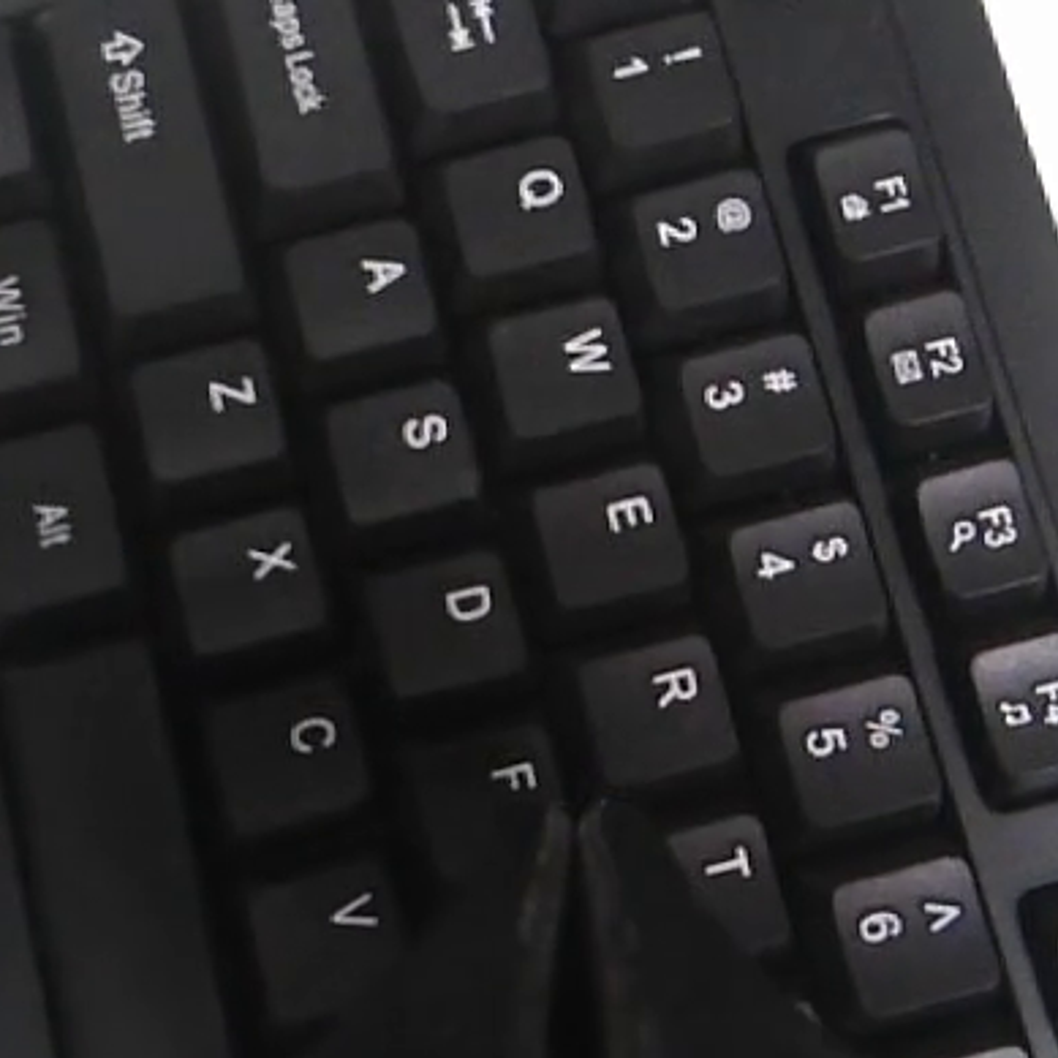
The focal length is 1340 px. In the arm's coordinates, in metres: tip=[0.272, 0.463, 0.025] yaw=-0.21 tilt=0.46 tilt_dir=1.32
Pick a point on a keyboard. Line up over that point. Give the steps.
Keyboard: pixel (373, 428)
Going straight down, the gripper lands at: (564, 946)
Offset right in the picture ≈ -0.022 m
Offset up in the picture ≈ 0.054 m
Picture right, in the arm's axes = (cos(yaw), sin(yaw)) = (cos(-0.21), sin(-0.21)) = (0.978, -0.208)
Picture up, in the arm's axes = (-sin(yaw), cos(yaw)) = (0.208, 0.978)
Move = offset right × picture right + offset up × picture up = -0.022 × (0.978, -0.208) + 0.054 × (0.208, 0.978) = (-0.010, 0.057) m
Goal = tip + move = (0.272, 0.463) + (-0.010, 0.057) = (0.262, 0.520) m
Length of the move = √((-0.010)² + 0.057²) = 0.058 m
Lined up already (within 0.02 m)? 0.058 ≥ 0.02, so no
